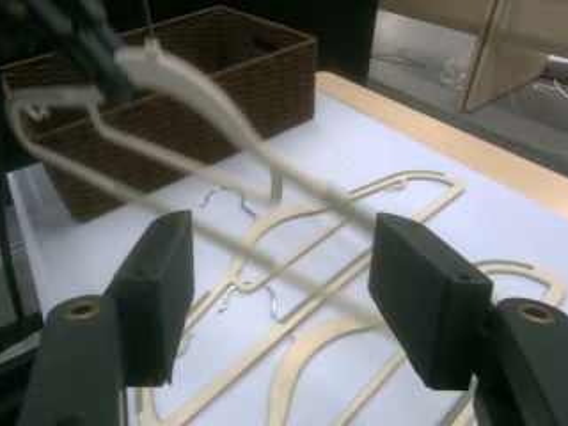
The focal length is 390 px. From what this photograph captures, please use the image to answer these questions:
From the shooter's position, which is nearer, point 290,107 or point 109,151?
point 109,151

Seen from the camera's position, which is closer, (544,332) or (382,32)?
(544,332)

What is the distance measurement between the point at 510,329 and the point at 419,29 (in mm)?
2988

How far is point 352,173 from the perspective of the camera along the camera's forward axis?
497mm

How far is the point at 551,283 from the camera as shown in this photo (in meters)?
0.367

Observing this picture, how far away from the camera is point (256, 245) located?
41.1 cm

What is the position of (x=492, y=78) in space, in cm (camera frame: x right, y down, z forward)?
(92.8, -60.1, 181.3)

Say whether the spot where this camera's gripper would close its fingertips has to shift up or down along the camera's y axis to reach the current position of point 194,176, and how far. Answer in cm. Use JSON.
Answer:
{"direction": "up", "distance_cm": 5.5}

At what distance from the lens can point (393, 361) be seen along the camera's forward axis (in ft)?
1.032

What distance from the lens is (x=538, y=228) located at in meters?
0.419

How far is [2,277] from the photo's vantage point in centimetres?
123.3

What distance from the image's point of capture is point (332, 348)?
325 mm

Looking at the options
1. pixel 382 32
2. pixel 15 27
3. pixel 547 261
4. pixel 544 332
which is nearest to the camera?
pixel 544 332

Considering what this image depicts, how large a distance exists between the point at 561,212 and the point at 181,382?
0.446 metres

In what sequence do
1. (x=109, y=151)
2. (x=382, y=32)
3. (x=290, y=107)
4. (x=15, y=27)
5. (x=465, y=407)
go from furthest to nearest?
(x=382, y=32)
(x=290, y=107)
(x=109, y=151)
(x=465, y=407)
(x=15, y=27)

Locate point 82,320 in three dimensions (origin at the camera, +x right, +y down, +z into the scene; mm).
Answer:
(-33, 18, 61)

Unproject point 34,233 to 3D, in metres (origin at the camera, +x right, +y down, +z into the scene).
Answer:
(-0.300, 0.025, 0.437)

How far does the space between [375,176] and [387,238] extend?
0.409 m

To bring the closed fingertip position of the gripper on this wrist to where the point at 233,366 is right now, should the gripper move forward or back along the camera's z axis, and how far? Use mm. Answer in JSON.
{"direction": "forward", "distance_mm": 202}

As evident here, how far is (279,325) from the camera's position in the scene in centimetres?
33.9

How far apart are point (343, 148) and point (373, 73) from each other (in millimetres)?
1838

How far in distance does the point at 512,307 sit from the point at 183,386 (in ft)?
0.947

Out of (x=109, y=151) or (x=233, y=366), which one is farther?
(x=109, y=151)

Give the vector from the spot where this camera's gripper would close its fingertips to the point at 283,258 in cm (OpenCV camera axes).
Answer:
(0.0, 4.0, 28.6)

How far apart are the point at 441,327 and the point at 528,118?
2060 mm

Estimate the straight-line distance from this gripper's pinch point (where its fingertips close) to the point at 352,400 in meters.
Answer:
0.232

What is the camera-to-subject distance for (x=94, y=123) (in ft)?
1.285
